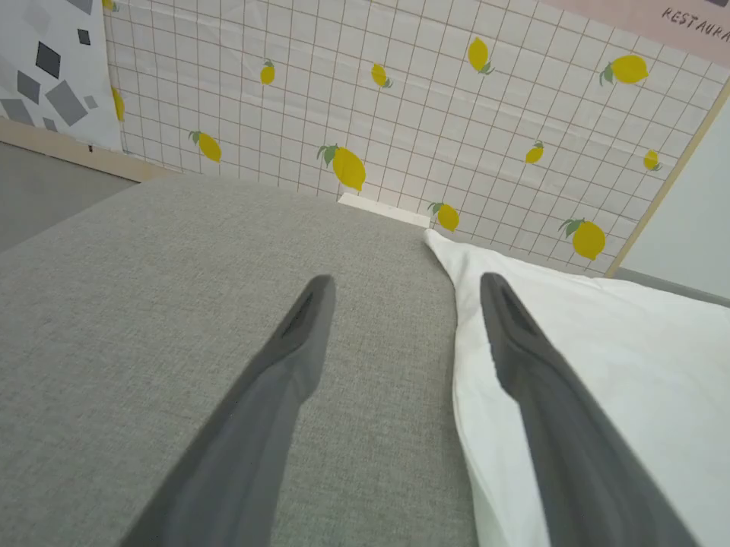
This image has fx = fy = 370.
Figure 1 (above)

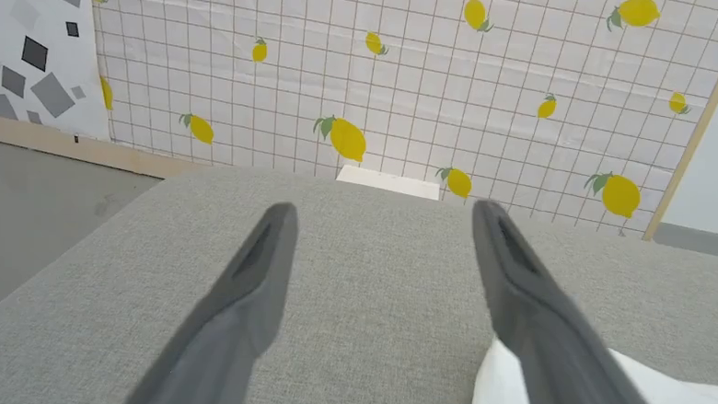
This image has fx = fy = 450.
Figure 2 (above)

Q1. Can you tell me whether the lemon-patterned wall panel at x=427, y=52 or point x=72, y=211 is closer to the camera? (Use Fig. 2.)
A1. the lemon-patterned wall panel at x=427, y=52

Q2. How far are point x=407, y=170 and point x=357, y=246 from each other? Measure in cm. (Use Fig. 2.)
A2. 64.4 cm

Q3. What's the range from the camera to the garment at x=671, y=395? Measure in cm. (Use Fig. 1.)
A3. 23.6 cm

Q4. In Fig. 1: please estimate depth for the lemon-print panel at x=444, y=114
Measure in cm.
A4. 77.1 cm

